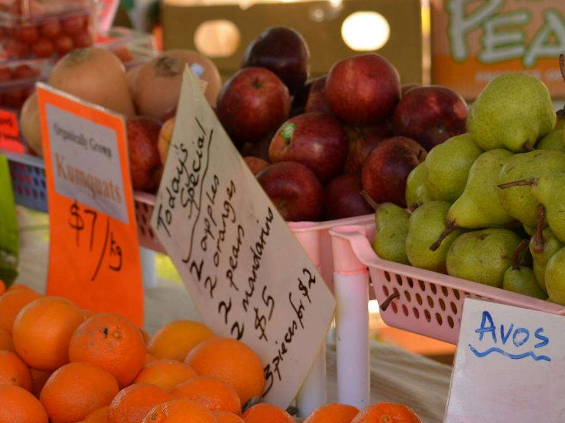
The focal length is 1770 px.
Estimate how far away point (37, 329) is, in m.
1.41
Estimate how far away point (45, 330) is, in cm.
141.2
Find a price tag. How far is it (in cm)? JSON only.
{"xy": [239, 251], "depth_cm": 147.6}
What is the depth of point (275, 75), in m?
1.64
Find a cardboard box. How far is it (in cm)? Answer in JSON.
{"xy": [304, 19], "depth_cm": 240.0}
